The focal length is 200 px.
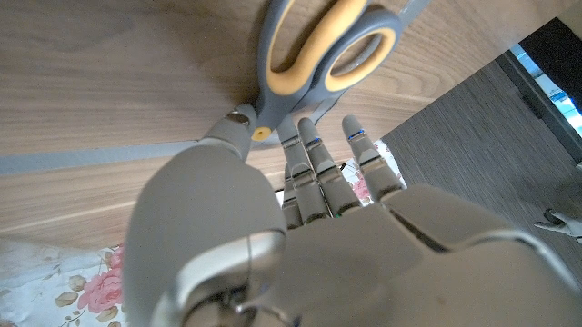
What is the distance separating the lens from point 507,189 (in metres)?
1.055

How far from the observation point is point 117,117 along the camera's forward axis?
11.4 cm

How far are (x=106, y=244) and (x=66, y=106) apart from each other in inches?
11.51

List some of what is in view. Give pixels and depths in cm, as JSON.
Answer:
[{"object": "scissors", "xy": [317, 45], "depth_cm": 10.6}]

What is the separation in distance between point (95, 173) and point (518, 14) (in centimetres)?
36.7

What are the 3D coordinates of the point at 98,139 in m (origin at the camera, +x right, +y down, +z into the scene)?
(-0.114, -0.016, 0.123)

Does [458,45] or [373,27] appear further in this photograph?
[458,45]

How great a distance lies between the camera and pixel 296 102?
131 millimetres

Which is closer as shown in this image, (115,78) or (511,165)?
(115,78)

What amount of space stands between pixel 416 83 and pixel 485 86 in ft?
4.145

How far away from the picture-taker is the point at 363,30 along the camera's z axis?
106mm

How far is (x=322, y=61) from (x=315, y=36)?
0.015 metres

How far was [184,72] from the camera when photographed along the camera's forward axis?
105 mm

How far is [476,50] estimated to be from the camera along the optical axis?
207 mm

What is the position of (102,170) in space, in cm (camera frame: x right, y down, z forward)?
(-13.6, 0.1, 14.9)

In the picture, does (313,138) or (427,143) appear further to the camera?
(427,143)

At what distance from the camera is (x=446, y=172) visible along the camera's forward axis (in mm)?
1230

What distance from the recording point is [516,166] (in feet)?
3.370
